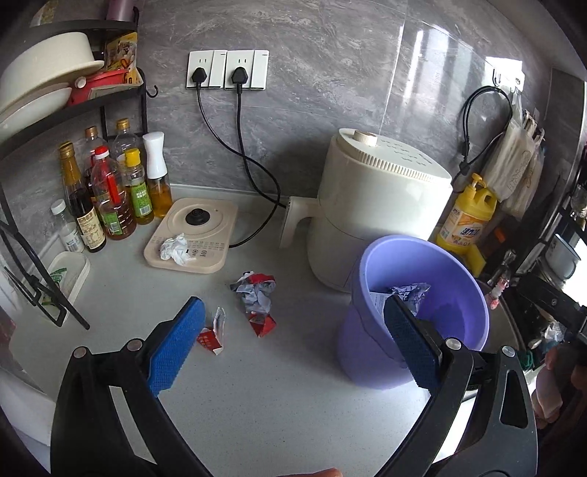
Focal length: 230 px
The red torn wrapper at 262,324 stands 34 mm high.
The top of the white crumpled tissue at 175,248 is 52 mm above the work surface.
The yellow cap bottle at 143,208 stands 181 mm high.
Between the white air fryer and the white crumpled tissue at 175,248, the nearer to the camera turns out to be the white air fryer.
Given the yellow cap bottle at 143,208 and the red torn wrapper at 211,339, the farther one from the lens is the yellow cap bottle.
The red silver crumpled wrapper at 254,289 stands 58 mm high.
